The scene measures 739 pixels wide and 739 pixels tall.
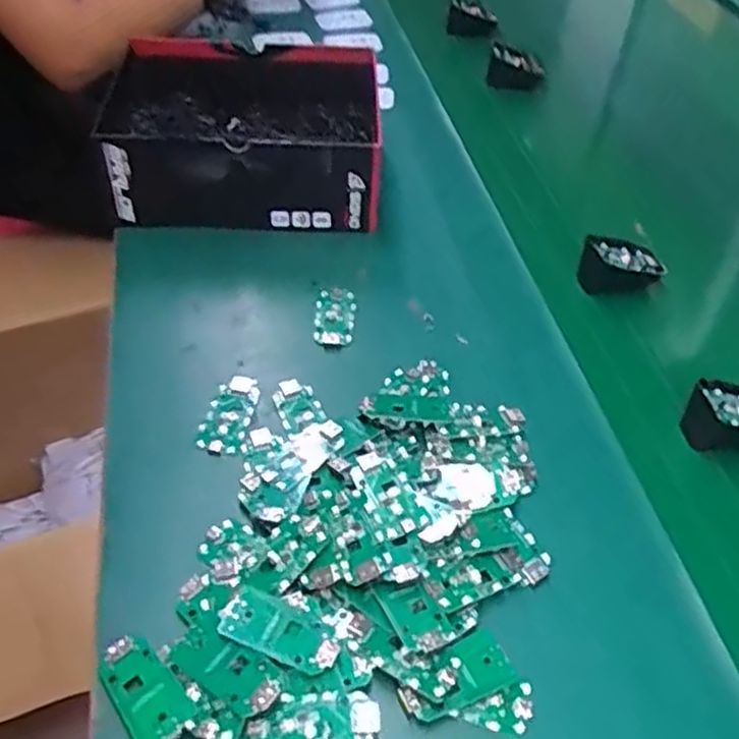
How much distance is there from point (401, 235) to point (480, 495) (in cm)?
29.6

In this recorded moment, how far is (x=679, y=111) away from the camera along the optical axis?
1480 millimetres

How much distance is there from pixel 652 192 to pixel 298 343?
47.07 inches

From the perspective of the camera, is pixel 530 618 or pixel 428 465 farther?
pixel 428 465

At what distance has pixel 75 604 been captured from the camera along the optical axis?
2.690ft

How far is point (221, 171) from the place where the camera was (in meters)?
0.68

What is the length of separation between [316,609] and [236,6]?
90.0 cm

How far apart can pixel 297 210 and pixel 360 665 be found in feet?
1.35

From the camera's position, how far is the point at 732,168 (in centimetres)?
147.2

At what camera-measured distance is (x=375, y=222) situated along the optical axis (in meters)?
0.72

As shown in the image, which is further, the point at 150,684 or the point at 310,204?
the point at 310,204

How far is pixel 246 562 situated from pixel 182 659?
0.06m

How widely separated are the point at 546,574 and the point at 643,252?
13.94 inches

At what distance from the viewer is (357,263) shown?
678mm

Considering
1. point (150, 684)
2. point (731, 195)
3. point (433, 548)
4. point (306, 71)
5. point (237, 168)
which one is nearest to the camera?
point (150, 684)

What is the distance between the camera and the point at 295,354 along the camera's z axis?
59.2cm

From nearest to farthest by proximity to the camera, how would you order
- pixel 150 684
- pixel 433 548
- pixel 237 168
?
1. pixel 150 684
2. pixel 433 548
3. pixel 237 168

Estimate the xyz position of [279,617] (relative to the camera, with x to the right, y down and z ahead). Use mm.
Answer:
(-49, 135, 422)

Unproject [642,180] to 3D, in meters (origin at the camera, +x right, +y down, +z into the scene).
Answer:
(0.552, -0.382, 1.567)

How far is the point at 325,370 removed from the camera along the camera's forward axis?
58.6 cm

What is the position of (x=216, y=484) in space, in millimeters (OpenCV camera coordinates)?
(-99, 74, 500)

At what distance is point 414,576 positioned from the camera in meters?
0.44

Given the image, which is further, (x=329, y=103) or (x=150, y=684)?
(x=329, y=103)
